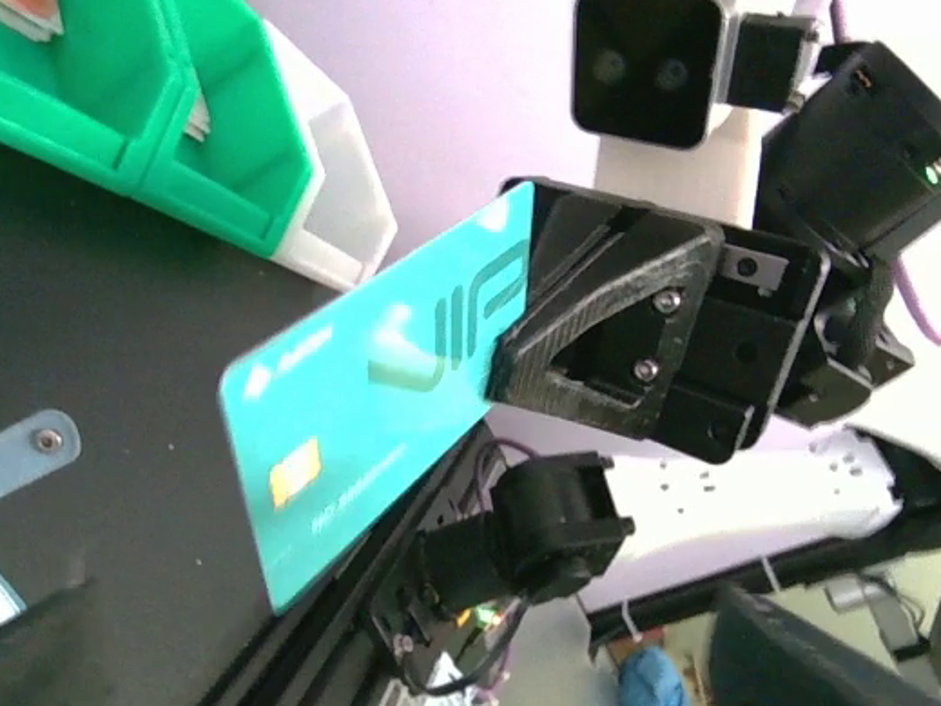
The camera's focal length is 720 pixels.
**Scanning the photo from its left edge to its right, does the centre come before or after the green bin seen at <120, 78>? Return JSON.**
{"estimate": "after"}

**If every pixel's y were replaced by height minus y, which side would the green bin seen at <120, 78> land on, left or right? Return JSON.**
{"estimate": "left"}

